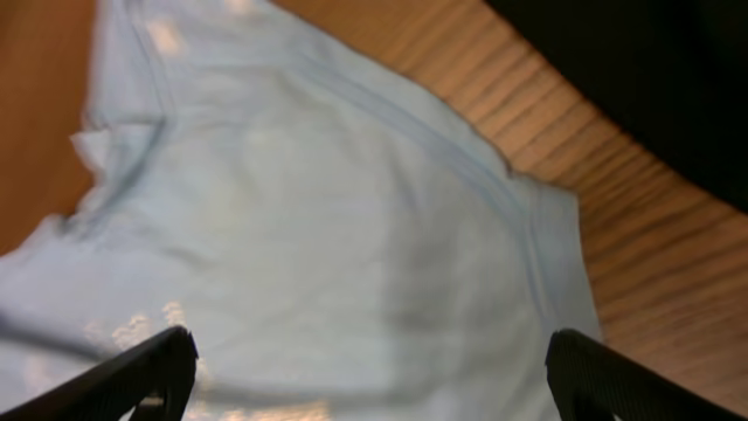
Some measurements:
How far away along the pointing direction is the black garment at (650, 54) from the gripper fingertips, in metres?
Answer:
About 0.084 metres.
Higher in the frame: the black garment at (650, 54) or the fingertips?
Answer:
The black garment at (650, 54).
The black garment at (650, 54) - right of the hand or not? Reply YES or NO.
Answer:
YES.
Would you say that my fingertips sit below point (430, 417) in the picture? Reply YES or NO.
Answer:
NO.
